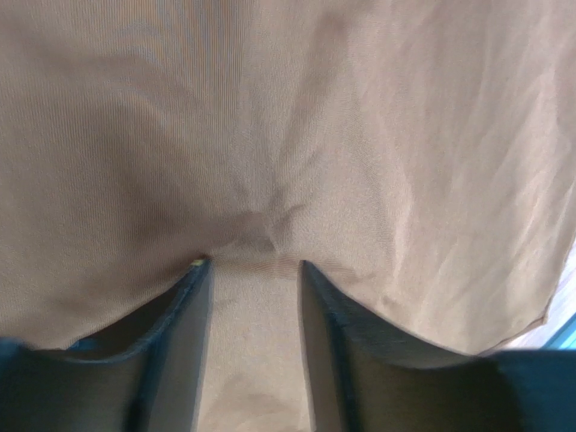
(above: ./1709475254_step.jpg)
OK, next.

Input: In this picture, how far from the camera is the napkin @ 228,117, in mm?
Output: 138 mm
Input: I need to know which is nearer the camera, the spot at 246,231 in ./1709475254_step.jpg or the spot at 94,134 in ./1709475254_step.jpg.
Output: the spot at 94,134 in ./1709475254_step.jpg
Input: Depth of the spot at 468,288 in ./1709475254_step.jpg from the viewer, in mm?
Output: 287 mm
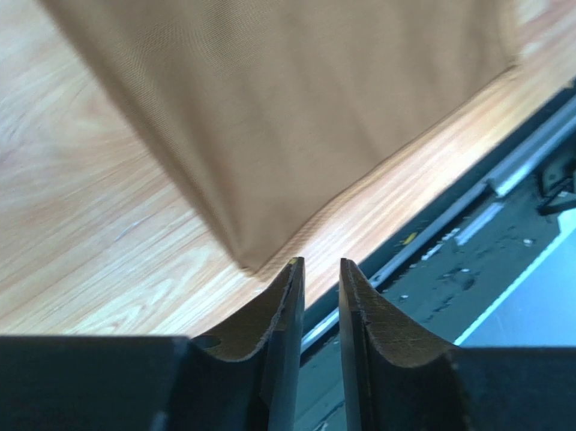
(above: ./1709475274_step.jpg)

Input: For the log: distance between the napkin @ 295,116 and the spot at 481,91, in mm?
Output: 150 mm
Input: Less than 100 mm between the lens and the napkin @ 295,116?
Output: no
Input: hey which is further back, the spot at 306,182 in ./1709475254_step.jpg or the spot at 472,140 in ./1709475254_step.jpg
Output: the spot at 472,140 in ./1709475254_step.jpg
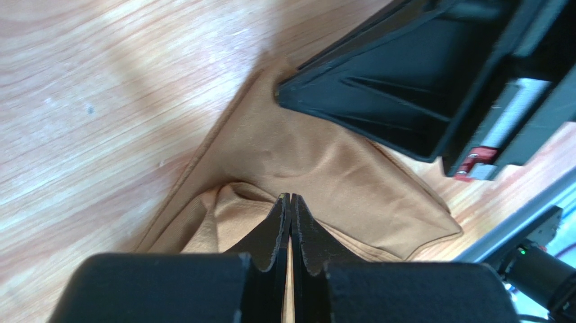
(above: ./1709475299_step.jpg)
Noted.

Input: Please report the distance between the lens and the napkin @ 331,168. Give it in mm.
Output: 201 mm
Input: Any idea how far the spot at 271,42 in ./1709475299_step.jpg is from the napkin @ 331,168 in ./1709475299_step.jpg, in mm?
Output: 91 mm
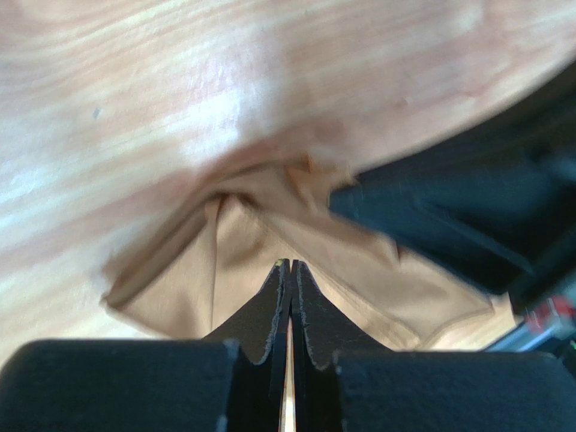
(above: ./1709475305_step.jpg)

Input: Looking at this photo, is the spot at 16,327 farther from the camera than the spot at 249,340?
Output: yes
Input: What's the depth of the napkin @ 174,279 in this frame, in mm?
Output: 208 mm
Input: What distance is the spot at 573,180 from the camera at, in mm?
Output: 117 mm
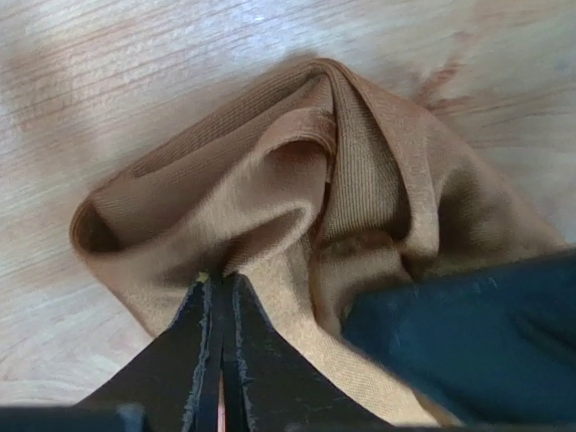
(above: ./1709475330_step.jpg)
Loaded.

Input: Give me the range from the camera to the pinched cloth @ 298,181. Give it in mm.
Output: 146 mm
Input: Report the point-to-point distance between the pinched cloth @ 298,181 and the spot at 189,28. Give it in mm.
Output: 41 mm
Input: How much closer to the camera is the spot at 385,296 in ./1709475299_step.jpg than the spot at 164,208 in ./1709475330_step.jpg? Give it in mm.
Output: 114 mm
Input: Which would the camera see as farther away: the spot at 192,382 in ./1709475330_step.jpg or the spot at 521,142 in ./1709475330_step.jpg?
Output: the spot at 521,142 in ./1709475330_step.jpg
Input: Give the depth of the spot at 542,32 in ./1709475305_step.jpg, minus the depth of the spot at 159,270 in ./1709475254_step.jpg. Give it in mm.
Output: 114 mm
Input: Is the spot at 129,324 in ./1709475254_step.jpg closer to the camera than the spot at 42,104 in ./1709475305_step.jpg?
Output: yes
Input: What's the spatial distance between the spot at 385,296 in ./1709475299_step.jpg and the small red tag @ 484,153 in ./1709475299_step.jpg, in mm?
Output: 107 mm
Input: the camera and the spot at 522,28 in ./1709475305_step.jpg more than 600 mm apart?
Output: no
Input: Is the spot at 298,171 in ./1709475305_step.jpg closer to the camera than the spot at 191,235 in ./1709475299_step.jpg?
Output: no
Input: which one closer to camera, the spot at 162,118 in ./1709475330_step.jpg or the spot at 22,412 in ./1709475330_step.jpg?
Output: the spot at 22,412 in ./1709475330_step.jpg
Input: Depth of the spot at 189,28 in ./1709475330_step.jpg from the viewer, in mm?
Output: 139 mm
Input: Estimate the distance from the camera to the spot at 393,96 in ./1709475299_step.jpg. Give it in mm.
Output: 124 mm
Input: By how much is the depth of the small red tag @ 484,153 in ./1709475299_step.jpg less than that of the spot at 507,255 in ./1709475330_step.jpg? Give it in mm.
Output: 54 mm
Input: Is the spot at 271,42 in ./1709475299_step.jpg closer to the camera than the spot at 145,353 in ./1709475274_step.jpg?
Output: no
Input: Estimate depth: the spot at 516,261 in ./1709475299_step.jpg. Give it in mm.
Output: 384 mm
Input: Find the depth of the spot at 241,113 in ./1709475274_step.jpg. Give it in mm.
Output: 199 mm
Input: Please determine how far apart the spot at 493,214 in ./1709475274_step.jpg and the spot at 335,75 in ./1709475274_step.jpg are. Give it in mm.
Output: 201 mm
